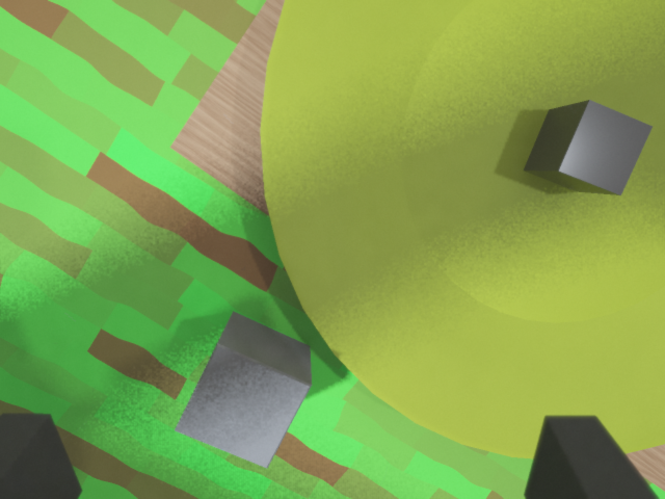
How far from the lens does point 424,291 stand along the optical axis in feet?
0.630

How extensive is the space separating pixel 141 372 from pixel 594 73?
23.4 centimetres

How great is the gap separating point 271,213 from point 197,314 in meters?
0.063

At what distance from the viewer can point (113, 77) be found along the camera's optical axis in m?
0.176

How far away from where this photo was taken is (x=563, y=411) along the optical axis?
19.7 cm

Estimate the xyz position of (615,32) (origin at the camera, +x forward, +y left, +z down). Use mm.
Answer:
(182, -116, -89)

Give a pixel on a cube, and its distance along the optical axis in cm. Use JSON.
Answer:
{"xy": [587, 148], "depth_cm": 16.2}

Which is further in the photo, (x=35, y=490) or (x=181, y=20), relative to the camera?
(x=181, y=20)

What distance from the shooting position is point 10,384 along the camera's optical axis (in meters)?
0.195

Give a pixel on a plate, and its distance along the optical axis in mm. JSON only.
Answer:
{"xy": [457, 217], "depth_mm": 191}

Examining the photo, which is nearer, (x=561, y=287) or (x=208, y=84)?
(x=208, y=84)

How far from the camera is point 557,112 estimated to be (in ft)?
0.583

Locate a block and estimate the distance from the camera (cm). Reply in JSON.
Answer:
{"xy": [248, 391], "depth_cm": 16.3}

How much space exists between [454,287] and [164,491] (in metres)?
0.166

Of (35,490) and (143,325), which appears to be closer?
(35,490)

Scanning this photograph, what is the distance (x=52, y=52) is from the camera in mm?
173

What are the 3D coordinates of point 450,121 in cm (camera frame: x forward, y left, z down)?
(18.3, -4.9, -5.3)

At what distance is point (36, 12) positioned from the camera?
0.558ft

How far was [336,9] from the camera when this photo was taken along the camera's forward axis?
6.29 inches

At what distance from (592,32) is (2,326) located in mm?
277
